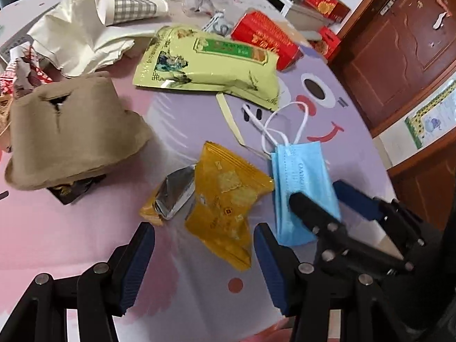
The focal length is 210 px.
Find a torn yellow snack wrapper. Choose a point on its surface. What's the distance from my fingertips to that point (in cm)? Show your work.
Where the fingertips would meet: pixel (207, 225), depth ≈ 13.1 cm
Torn yellow snack wrapper: pixel (229, 184), depth ≈ 16.5 cm
Ahead = object depth - fingertip depth = 16.5 - 13.1 = 3.4 cm
Right of the fingertips ≈ 1.7 cm
Down from the fingertips ≈ -2.3 cm
Total distance = √(ahead² + right² + down²) = √(3.4² + 1.7² + (-2.3)²) = 4.4 cm
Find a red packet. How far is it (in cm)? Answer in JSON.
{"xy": [254, 29], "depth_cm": 23.4}
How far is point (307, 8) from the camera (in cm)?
127.8
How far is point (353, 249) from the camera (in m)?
0.090
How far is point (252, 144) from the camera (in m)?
0.199
